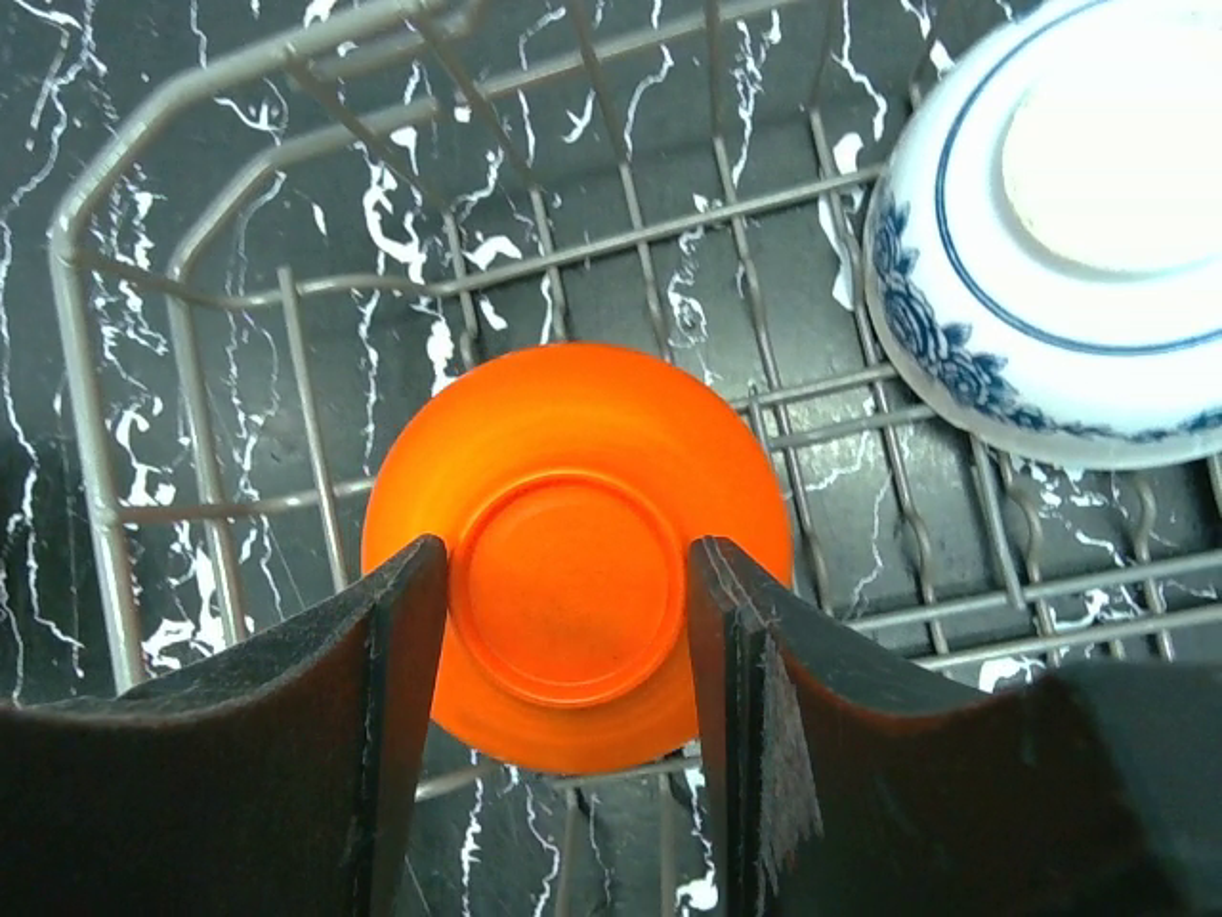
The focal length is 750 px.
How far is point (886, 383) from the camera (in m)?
0.219
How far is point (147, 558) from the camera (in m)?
0.254
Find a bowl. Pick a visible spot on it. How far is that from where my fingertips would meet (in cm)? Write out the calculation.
Where the fingertips would meet: pixel (571, 550), depth ≈ 14.9 cm
Bowl: pixel (569, 467), depth ≈ 14.7 cm
Ahead = object depth − fingertip depth = 14.7 − 14.9 = -0.2 cm
Right of the fingertips ≈ 0.0 cm
Down from the fingertips ≈ -1.6 cm
Distance = √(ahead² + right² + down²) = √((-0.2)² + 0.0² + (-1.6)²) = 1.6 cm
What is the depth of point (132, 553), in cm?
25.5
